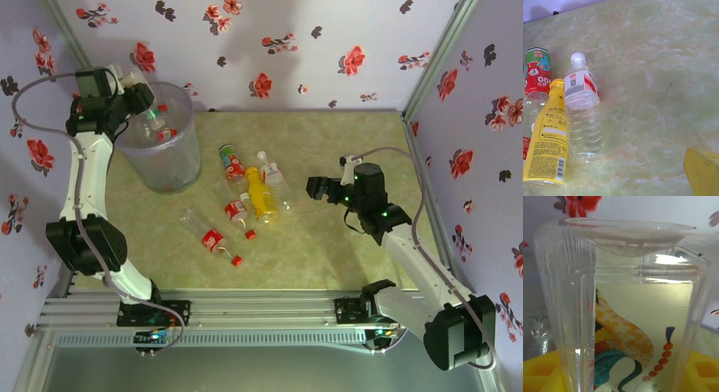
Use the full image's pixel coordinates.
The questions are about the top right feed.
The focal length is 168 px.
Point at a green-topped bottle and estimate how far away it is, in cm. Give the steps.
Position in the image: (536, 73)
Edge pixels: (525, 73), (550, 73)
Size in the image = 550 - 525 = 25 px
Real size ≈ 5.7 cm
Distance = focal length * real size / size in the image = 168 * 5.7 / 25 = 38.3 cm
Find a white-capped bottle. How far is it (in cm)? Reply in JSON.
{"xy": [583, 110], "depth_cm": 31.8}
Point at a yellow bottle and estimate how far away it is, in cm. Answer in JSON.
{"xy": [549, 144], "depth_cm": 26.6}
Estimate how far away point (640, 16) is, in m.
0.406
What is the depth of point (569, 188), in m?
0.286
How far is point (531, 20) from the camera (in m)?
0.660
